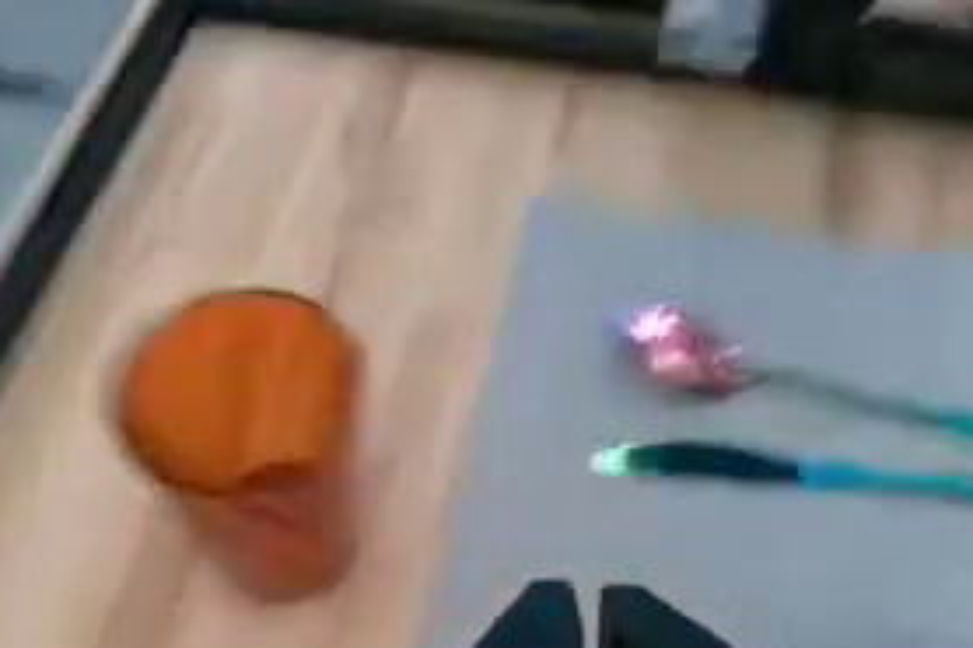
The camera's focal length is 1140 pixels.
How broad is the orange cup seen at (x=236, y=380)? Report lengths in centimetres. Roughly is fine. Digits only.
8
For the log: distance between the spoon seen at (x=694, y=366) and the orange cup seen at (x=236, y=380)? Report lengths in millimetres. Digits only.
226
